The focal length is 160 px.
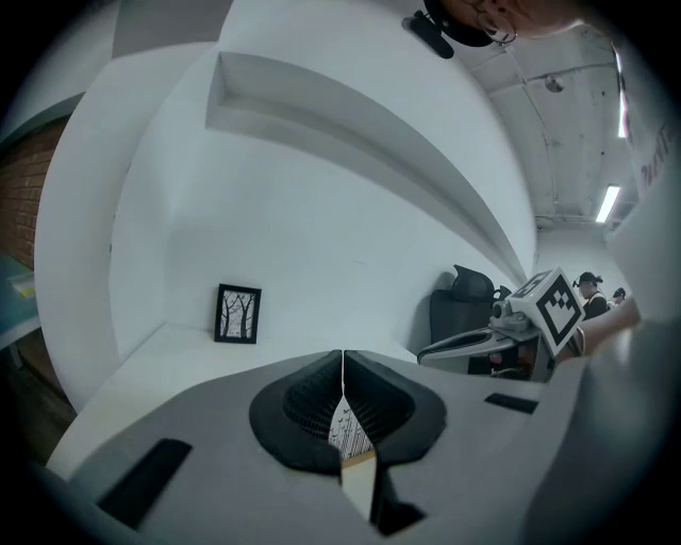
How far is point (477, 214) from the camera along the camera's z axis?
0.754 metres

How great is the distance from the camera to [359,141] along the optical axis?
1.551ft

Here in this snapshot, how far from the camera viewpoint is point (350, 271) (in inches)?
20.75

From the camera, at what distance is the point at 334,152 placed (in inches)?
17.58

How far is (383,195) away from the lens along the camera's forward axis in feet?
1.779

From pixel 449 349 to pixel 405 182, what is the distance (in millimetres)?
637

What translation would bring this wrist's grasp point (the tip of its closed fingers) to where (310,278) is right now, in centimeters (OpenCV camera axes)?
(-10.2, -3.4, 36.4)

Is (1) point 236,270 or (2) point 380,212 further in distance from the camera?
(2) point 380,212

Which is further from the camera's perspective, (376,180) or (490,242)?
(490,242)

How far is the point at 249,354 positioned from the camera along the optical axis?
13.53 inches

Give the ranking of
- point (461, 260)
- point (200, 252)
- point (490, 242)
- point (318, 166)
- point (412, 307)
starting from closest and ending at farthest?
point (200, 252) → point (318, 166) → point (412, 307) → point (461, 260) → point (490, 242)

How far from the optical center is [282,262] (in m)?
0.434

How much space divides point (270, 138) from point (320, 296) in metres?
0.500

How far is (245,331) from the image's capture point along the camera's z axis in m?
0.380

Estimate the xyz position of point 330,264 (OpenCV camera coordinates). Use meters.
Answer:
(-0.035, -0.023, 0.495)

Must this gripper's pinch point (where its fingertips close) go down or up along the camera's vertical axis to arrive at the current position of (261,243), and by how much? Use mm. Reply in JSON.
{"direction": "up", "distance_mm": 131}

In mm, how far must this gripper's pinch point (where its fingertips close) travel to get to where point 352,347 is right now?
485

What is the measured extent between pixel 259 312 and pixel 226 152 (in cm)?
45.4

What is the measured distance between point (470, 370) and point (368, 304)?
457 mm

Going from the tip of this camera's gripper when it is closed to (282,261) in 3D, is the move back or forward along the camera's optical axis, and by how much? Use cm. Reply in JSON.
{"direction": "forward", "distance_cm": 32.4}

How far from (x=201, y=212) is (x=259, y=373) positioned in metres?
0.461

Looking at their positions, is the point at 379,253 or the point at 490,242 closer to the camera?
the point at 379,253

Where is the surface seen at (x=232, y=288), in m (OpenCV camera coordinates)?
(-0.284, 0.045, 0.371)

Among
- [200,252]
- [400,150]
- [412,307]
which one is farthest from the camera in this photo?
[412,307]

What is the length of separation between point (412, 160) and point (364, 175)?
22.7cm

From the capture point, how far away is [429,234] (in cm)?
67.1

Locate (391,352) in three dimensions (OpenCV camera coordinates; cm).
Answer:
(17.9, 29.5, 53.5)
